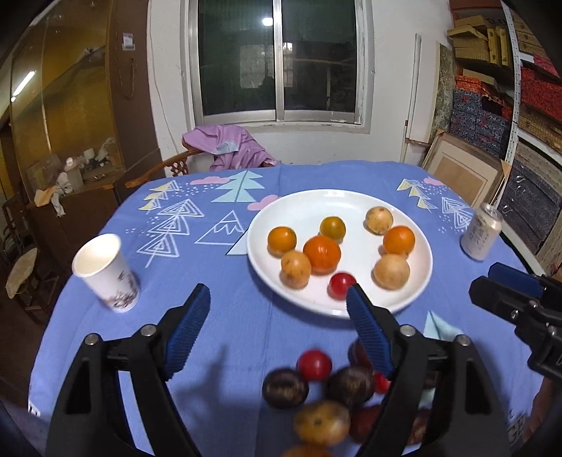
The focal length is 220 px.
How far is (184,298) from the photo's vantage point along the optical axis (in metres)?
0.241

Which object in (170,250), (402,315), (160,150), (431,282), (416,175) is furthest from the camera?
(160,150)

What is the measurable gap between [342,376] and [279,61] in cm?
146.7

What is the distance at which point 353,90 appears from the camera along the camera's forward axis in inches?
45.92

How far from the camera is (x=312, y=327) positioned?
0.211 m

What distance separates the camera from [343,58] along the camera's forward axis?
1.026m

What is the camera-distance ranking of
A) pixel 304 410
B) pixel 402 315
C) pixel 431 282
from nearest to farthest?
pixel 304 410
pixel 402 315
pixel 431 282

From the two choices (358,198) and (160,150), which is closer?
(358,198)

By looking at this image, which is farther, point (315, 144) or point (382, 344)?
point (315, 144)

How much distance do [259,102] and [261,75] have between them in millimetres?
194

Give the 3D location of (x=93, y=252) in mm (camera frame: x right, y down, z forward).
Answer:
(-233, 27, 198)

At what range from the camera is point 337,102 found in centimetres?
122.4

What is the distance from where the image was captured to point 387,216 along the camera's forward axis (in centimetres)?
30.3

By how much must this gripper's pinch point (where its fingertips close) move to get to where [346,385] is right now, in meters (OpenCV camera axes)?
(0.058, 0.094, 0.010)

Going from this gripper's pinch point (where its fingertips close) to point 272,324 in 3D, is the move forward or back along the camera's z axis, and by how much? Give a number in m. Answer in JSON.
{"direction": "forward", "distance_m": 0.085}

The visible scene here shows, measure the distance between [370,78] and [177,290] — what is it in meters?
1.507

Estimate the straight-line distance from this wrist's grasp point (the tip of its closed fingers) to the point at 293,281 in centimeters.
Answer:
9.8

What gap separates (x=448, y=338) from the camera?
173 mm

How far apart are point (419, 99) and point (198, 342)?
1665mm

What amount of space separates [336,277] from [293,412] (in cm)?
14.4

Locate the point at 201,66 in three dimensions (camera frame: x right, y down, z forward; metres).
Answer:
(-0.496, -1.078, 1.044)

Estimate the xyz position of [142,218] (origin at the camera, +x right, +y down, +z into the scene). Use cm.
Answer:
(-28.0, -2.8, 38.5)

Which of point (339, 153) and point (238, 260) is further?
point (339, 153)

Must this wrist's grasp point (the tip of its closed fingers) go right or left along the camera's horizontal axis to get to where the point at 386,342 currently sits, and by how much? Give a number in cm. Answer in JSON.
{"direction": "right", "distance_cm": 4.1}

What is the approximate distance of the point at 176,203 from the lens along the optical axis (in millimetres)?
419

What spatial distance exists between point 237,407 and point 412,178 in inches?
24.16

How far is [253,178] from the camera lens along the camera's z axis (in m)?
0.490
